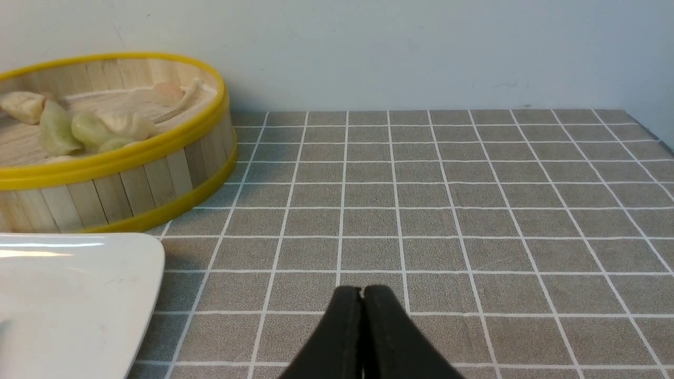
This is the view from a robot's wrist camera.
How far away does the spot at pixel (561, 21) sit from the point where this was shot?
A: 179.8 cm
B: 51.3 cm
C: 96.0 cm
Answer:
B: 51.3 cm
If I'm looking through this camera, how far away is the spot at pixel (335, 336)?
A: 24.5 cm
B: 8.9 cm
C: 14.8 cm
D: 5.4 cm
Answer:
B: 8.9 cm
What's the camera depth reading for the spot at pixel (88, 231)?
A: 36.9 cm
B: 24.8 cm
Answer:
A: 36.9 cm
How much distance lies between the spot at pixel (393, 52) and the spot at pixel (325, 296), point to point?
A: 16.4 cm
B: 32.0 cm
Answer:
B: 32.0 cm
